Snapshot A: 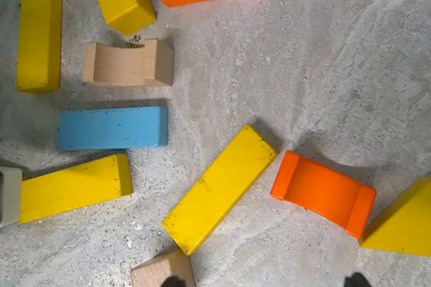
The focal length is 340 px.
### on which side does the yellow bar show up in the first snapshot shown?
left

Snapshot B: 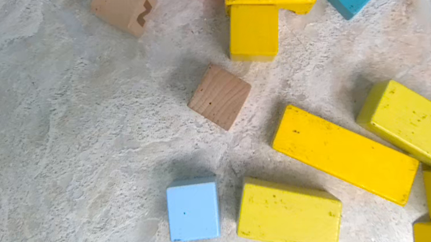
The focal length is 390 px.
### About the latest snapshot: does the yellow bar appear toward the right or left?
right

